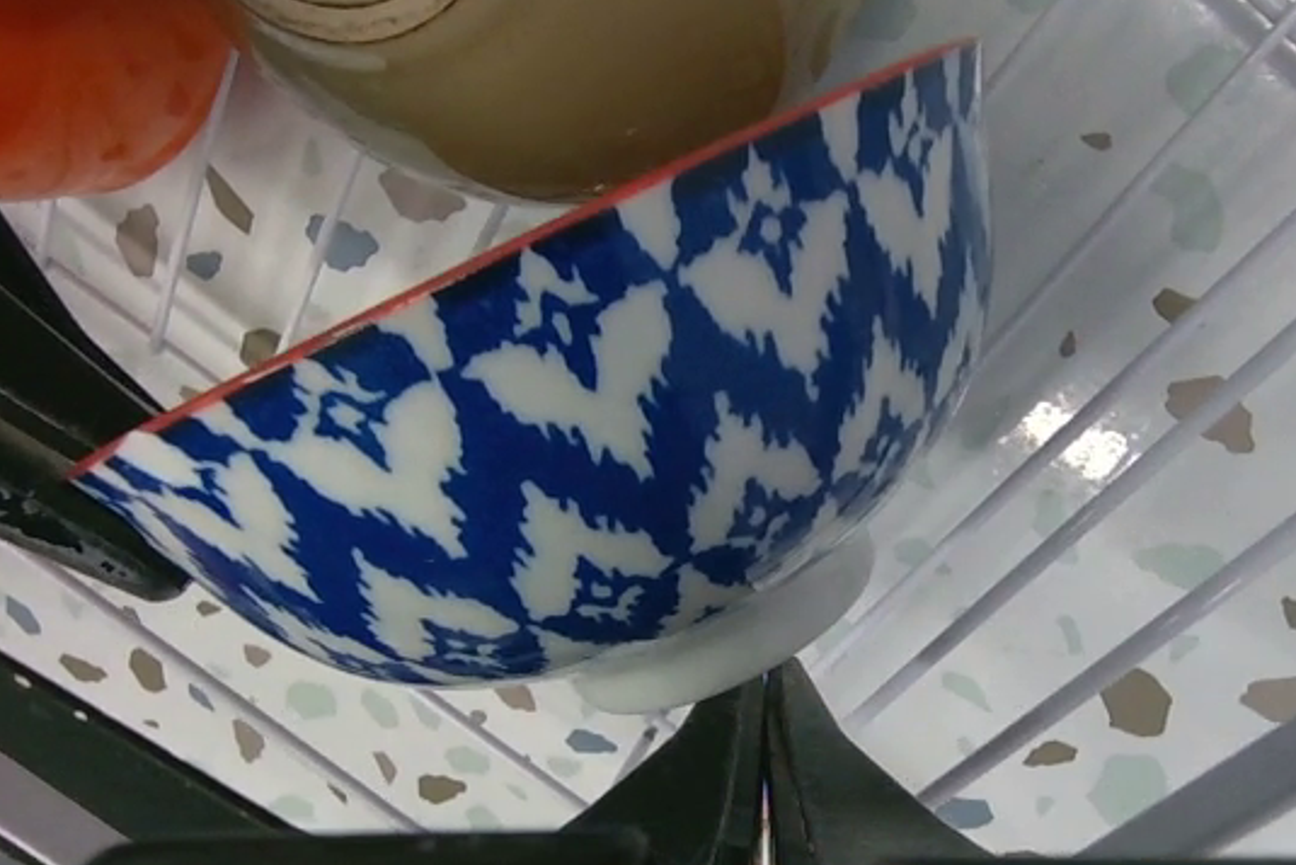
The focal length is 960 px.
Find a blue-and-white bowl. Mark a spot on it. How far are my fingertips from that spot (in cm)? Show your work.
Where the fingertips would meet: at (763, 677), depth ≈ 14.9 cm
Blue-and-white bowl: at (589, 439), depth ≈ 7.6 cm
Forward = object depth - fingertip depth = 7.6 - 14.9 = -7.3 cm
Right of the fingertips ≈ -1.3 cm
Down from the fingertips ≈ -2.8 cm
Straight-line distance = √(forward² + right² + down²) = √((-7.3)² + (-1.3)² + (-2.8)²) = 7.9 cm
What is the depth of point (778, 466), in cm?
8.6
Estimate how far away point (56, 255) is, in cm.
24.7
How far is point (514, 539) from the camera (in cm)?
8.1
